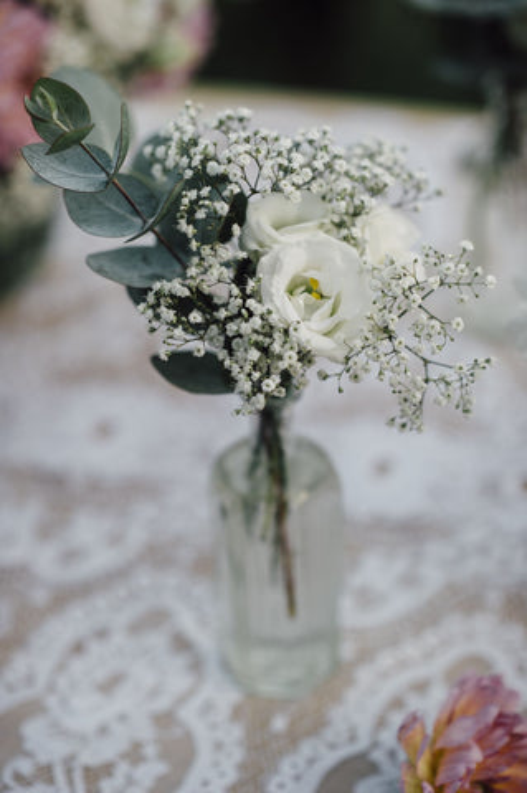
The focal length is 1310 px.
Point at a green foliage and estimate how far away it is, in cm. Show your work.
Location: (119, 199)
Opposite edges: (53, 76), (228, 390)
Span in the image = sqrt((228 - 53)**2 + (390 - 76)**2) = 359 px
Physical span ~ 13.6 cm
Distance from the camera = focal length * physical span / span in the image = 1310 * 13.6 / 359 = 49.6 cm
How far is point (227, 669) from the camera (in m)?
0.608
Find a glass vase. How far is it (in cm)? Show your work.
Location: (278, 559)
Opposite edges: (275, 410), (281, 694)
Span in the image = sqrt((281 - 275)**2 + (694 - 410)**2) = 284 px
Physical span ~ 12.5 cm
Distance from the camera = focal length * physical span / span in the image = 1310 * 12.5 / 284 = 57.7 cm
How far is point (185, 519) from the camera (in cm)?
69.6
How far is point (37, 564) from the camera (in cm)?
66.4
